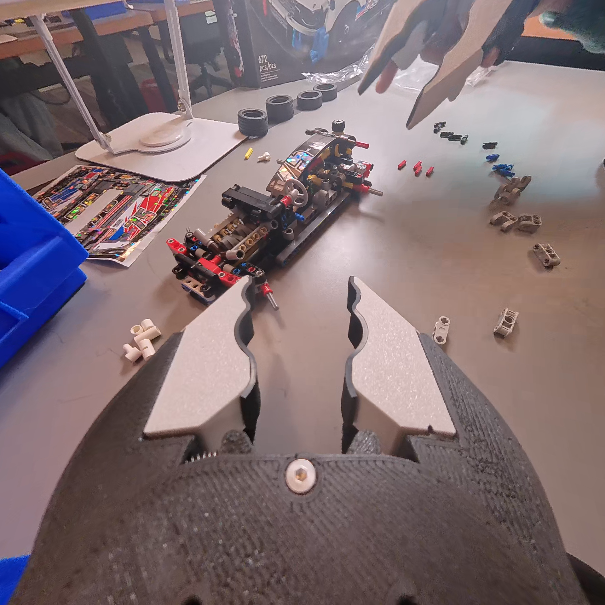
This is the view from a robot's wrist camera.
Prompt: Depth-wise, point 231,50 or point 32,28: which comes first?
Response: point 231,50

Prompt: Compute the depth of point 301,90 in camera coordinates.
Response: 481 millimeters

Prompt: At what distance from the camera does point 555,492 appear?
Response: 128 millimeters

Prompt: what depth is point 182,240 at
Response: 255 millimeters

Prompt: How far is point 295,579 from where the picture was taken?
Response: 38 millimeters

